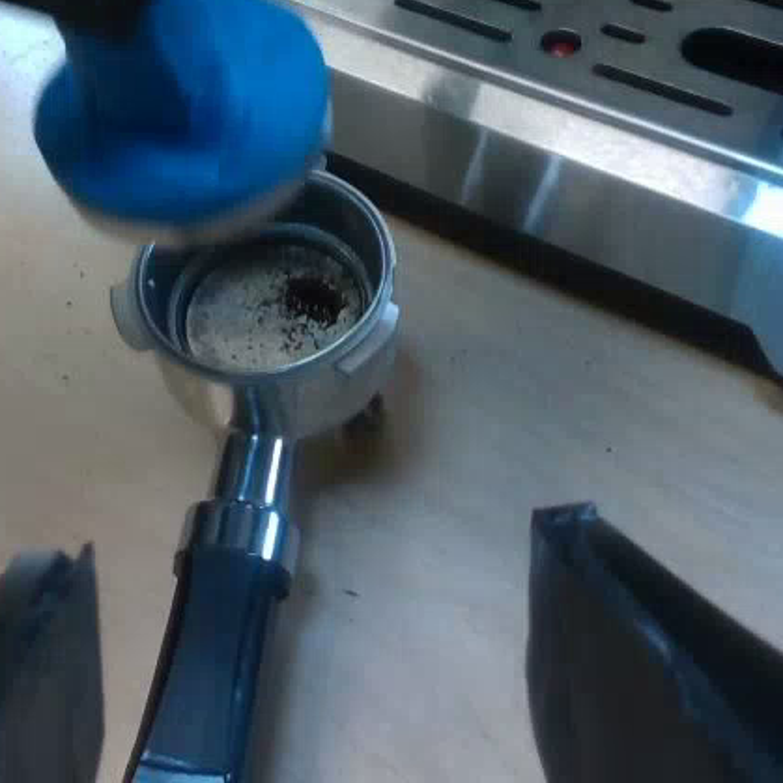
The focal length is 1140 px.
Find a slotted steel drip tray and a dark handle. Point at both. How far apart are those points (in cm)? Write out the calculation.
Slotted steel drip tray: at (630, 81), depth ≈ 29.2 cm
Dark handle: at (193, 737), depth ≈ 22.3 cm
Gap in the image plane ≈ 17.9 cm
Depth gap = 29.2 - 22.3 = 6.9 cm
Distance = √(gap in the image plane² + depth gap²) = √(17.9² + 6.9²) = 19.2 cm
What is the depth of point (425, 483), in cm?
28.9
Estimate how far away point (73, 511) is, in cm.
29.4
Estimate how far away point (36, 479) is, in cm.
30.2
